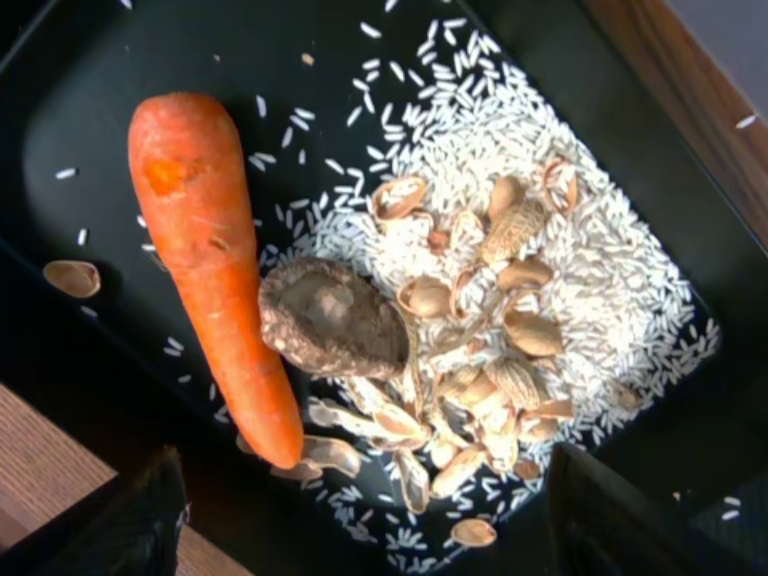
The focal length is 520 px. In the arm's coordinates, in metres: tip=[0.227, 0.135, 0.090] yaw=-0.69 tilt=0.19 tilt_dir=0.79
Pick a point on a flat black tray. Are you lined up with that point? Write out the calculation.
Flat black tray: at (32, 96)
Going straight down, the gripper lands at: (362, 333)
Error right in the image: about -0.107 m
Error up in the image: about 0.074 m
Image right, in the arm's axes = (cos(yaw), sin(yaw)) = (cos(-0.69), sin(-0.69)) = (0.771, -0.637)
Image up, in the arm's axes = (-sin(yaw), cos(yaw)) = (0.637, 0.771)
Move = error right * image right + error up * image up = -0.107 * (0.771, -0.637) + 0.074 * (0.637, 0.771) = (-0.035, 0.125) m
Target = tip + move = (0.227, 0.135) + (-0.035, 0.125) = (0.192, 0.260) m
Length of the move = sqrt((-0.035)^2 + 0.125^2) = 0.130 m
Lined up (within 0.02 m)? 0.130 >= 0.02, so no
